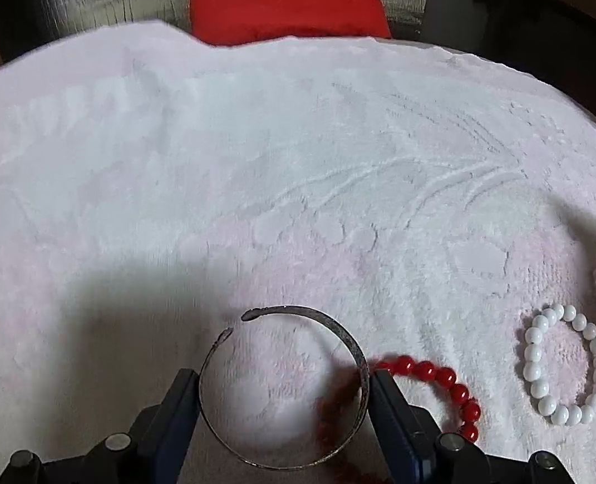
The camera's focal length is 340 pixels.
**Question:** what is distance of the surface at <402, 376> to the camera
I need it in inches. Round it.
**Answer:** The camera is 5 inches from the surface at <402, 376>.

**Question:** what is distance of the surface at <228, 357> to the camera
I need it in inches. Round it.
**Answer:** The camera is 5 inches from the surface at <228, 357>.

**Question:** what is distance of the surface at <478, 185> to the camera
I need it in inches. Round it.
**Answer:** The camera is 8 inches from the surface at <478, 185>.

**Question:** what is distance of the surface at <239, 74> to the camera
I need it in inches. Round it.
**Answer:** The camera is 14 inches from the surface at <239, 74>.

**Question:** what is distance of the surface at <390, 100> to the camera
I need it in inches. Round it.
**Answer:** The camera is 12 inches from the surface at <390, 100>.

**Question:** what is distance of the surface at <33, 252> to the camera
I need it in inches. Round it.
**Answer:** The camera is 7 inches from the surface at <33, 252>.

